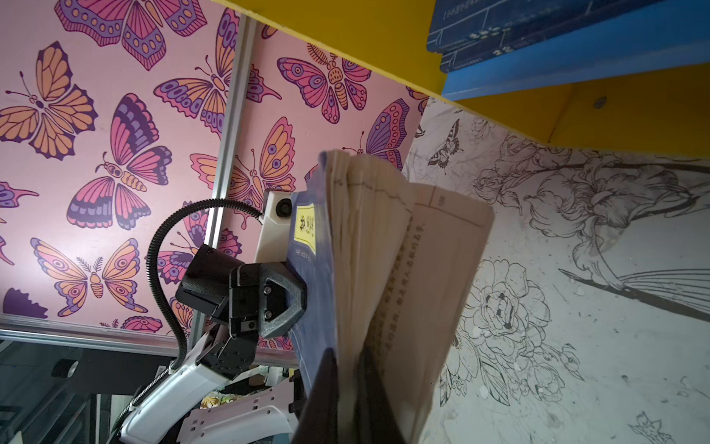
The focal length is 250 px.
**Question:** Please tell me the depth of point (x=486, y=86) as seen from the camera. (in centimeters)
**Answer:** 17.8 cm

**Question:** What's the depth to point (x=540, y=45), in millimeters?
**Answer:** 139 mm

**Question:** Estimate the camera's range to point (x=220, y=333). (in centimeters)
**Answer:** 33.8 cm

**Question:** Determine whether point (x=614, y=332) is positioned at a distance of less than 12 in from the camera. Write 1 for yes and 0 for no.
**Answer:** 1

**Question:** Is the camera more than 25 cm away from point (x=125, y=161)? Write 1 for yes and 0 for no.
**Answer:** 1

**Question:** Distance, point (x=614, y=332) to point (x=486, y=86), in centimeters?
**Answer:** 19.7 cm

